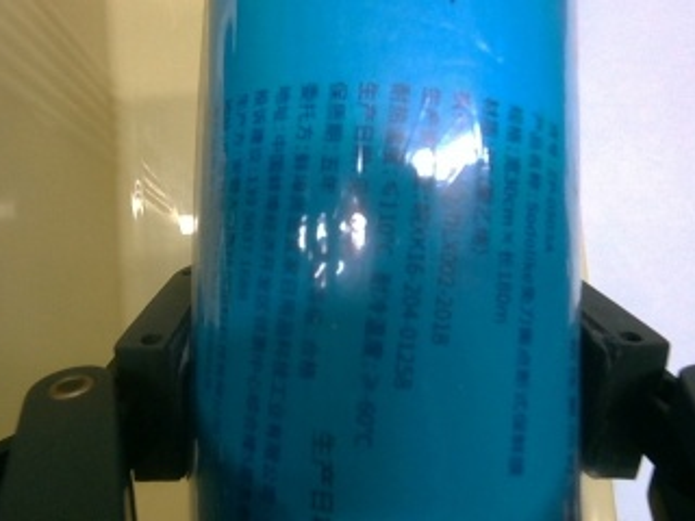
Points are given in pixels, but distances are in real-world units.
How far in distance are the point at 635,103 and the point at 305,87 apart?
1.064 ft

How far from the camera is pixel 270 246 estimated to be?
6.0 centimetres

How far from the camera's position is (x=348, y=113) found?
0.191 ft

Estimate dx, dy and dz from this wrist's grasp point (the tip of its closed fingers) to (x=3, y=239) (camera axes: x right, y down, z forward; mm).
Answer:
(-123, -15, 43)

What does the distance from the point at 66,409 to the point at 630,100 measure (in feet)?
1.159

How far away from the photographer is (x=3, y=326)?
6.19 inches

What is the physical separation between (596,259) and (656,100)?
0.368 ft

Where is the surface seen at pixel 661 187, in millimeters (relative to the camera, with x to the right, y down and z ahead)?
(201, -47, 313)

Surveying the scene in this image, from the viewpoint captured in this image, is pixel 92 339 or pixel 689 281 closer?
pixel 92 339

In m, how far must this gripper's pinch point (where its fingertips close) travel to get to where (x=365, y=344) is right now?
0.056

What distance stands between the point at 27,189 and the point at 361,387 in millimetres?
172

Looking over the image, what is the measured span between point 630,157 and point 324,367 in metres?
0.320

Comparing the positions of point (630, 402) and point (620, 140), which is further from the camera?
point (620, 140)

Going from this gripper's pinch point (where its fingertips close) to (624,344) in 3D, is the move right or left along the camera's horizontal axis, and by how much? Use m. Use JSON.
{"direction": "right", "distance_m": 0.037}

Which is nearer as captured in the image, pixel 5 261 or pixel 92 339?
pixel 5 261

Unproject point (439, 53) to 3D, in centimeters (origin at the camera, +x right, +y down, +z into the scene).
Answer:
(1.1, -2.6, 5.9)

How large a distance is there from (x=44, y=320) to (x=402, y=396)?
17.9 centimetres

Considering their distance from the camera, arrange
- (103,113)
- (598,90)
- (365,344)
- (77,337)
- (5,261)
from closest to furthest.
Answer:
(365,344), (5,261), (77,337), (103,113), (598,90)

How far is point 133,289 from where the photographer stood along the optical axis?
0.247 m

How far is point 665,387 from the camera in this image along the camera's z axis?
0.238 ft

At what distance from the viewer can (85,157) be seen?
0.214 meters

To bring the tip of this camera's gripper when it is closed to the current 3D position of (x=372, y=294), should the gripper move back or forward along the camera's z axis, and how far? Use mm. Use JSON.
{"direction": "back", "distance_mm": 56}

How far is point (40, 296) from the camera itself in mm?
179

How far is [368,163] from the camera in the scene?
2.29 inches

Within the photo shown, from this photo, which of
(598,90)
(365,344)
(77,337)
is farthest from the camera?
(598,90)

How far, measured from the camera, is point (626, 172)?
0.308 m

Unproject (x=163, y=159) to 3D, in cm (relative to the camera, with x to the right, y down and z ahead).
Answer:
(-10.0, -5.5, 25.0)
